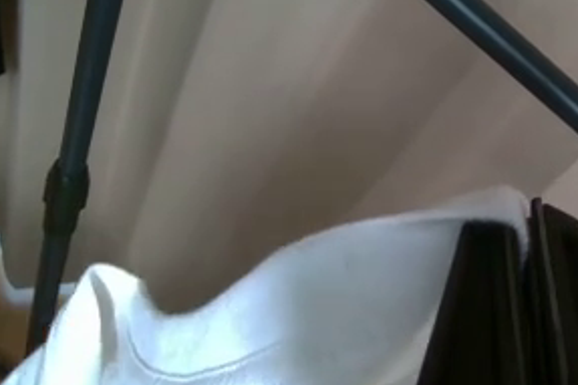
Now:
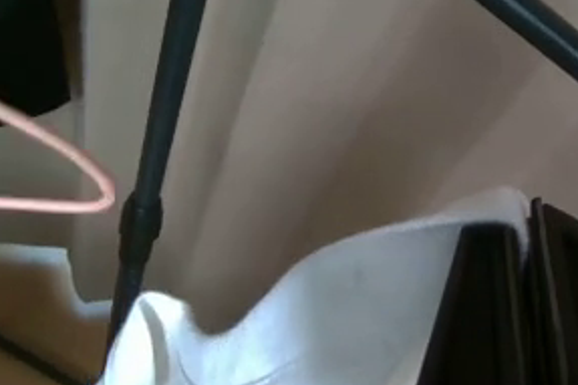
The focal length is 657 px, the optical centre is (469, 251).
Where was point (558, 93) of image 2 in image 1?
[496, 85]
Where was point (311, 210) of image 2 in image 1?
[253, 196]
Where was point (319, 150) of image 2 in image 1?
[262, 134]
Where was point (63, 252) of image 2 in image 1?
out of view
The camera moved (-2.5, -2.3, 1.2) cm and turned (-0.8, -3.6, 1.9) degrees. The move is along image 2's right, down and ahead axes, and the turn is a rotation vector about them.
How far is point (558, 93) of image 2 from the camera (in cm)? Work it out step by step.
Match in image 1: (496, 85)
Lens distortion: small
Corrected for the turn = (496, 85) rotated by (0.8, 3.6, -1.9) degrees = (532, 73)
Disparity in x = 532 - 558 = -26 px
Pixels from centre = 532 - 469 = 63 px
Depth = (focal length * move right - pixels from centre * move ahead) / disparity = (657 * (-2.5) - 63 * 1.2) / (-26) = (-1642.5 - 75.6) / (-26) = -1718.1 / (-26) = 66.1 cm
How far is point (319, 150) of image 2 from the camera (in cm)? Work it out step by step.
Match in image 1: (262, 134)
Lens distortion: small
Corrected for the turn = (262, 134) rotated by (0.8, 3.6, -1.9) degrees = (302, 133)
Disparity in x = 302 - 319 = -17 px
Pixels from centre = 302 - 469 = -167 px
Depth = (focal length * move right - pixels from centre * move ahead) / disparity = (657 * (-2.5) - (-167) * 1.2) / (-17) = (-1642.5 - (-200.4)) / (-17) = -1442.1 / (-17) = 84.8 cm
